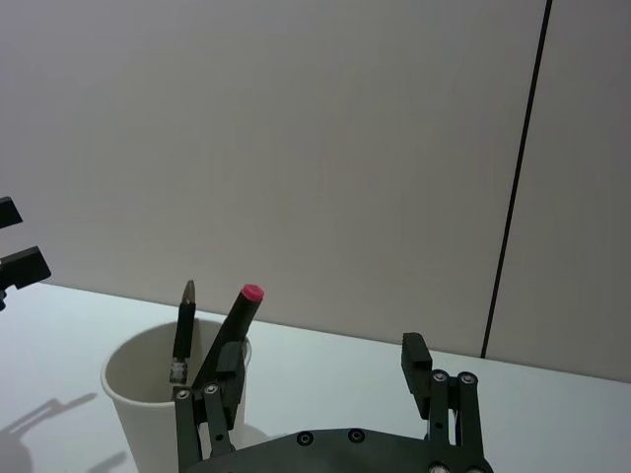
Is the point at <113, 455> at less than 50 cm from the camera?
yes
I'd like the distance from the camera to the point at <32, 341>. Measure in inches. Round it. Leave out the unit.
18
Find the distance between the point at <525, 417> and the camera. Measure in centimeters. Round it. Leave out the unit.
38
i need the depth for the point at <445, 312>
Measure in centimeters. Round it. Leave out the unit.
43
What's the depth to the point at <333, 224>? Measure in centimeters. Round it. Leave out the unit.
43
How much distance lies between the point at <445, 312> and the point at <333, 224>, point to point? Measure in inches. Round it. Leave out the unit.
6
